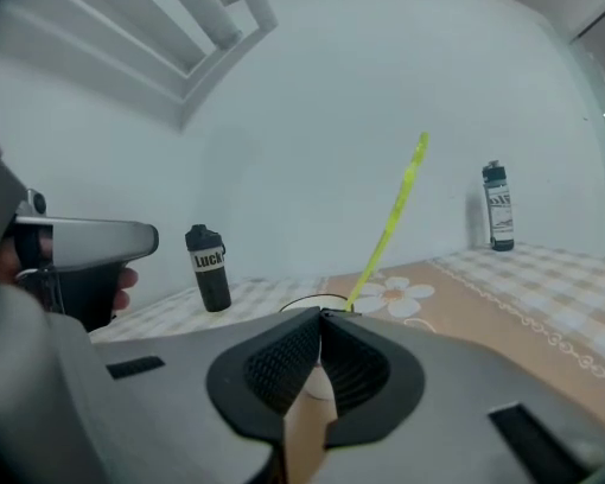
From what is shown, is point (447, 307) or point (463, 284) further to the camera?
point (463, 284)

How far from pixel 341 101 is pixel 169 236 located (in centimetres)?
82.5

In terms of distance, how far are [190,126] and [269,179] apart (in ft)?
1.675

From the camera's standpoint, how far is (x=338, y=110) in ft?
1.620

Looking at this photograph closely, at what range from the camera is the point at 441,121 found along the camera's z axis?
0.410 meters

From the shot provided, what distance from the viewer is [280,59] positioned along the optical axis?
0.511 metres

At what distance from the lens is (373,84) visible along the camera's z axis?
1.468ft

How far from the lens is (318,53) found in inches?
18.57

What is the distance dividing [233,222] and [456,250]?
0.782 m

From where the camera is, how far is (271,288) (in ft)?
1.762

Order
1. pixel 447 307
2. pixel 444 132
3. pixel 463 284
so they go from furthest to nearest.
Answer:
pixel 444 132
pixel 463 284
pixel 447 307

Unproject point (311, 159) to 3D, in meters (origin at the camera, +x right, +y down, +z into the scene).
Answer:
(0.026, -0.267, 0.541)

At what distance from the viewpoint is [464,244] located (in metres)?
0.456

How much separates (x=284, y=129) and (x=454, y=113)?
0.612 m

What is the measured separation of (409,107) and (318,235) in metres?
0.536

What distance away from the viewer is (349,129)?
1.627ft

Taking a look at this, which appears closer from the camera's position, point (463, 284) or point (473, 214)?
point (463, 284)

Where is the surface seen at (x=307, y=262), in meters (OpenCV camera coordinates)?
(0.017, 0.069, 0.592)

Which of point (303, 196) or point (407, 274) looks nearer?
point (407, 274)

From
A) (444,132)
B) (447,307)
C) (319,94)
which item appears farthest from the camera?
(319,94)

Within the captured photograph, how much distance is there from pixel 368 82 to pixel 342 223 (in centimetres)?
51.1

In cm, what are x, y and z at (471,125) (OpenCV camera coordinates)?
(58.1, -39.1, 38.0)

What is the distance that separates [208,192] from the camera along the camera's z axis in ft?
2.167
